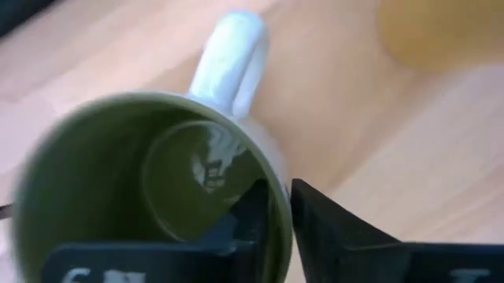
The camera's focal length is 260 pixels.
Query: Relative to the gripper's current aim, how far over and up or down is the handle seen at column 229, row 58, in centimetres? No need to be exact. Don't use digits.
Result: Left two centimetres and up five centimetres.
